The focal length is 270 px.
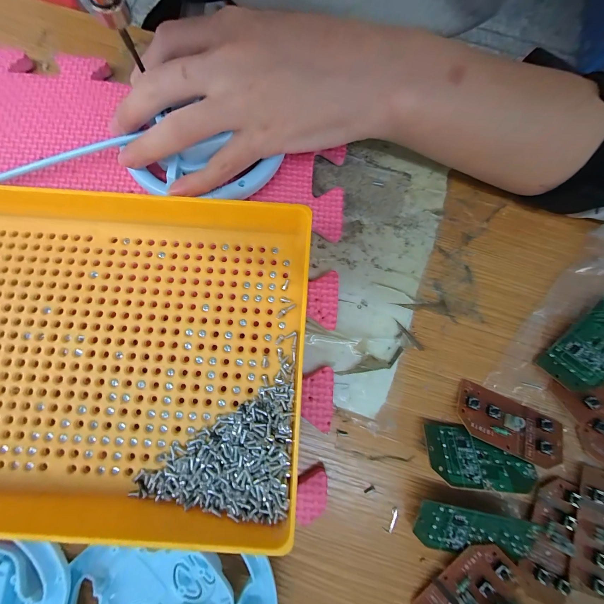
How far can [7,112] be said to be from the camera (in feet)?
0.593

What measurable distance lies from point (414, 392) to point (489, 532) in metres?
0.074

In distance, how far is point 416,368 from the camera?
0.546 ft

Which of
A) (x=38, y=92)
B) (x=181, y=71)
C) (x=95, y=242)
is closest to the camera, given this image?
(x=181, y=71)

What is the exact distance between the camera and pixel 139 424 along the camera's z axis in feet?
0.458

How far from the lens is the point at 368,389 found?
0.533 feet

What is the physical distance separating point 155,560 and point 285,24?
0.897ft

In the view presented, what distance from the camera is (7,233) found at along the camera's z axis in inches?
6.11

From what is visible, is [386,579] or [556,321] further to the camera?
[556,321]

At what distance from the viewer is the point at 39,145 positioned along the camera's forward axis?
17.8cm

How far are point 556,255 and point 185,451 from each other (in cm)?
25.1

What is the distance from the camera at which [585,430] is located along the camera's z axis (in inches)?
6.25

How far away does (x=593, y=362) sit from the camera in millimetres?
157

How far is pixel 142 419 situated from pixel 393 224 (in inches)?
7.25

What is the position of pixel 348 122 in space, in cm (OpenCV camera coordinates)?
(2.5, -9.7, 14.9)

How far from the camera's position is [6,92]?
18.4 cm

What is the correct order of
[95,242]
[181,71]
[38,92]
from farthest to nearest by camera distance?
[38,92]
[95,242]
[181,71]

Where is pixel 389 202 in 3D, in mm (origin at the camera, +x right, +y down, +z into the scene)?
(59, -67, 184)

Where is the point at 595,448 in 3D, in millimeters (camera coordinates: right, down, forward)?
(169, 84, 158)

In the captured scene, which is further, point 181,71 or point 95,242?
point 95,242

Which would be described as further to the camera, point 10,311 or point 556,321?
point 556,321

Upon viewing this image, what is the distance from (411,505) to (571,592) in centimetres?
9.0

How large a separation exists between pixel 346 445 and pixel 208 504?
7.6 cm
